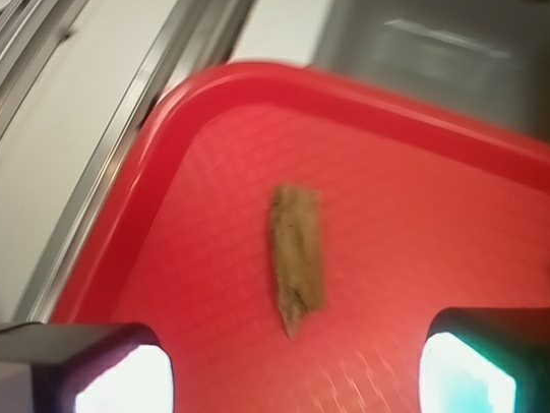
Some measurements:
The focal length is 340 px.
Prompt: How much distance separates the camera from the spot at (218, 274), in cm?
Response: 15.7

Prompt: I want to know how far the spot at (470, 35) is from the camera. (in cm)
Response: 20.8

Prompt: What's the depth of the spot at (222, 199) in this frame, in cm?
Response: 16.8

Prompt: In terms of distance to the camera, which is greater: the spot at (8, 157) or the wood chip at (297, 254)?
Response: spot at (8, 157)

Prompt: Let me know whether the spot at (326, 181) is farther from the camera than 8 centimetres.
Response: yes

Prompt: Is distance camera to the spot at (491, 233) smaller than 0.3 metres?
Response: yes

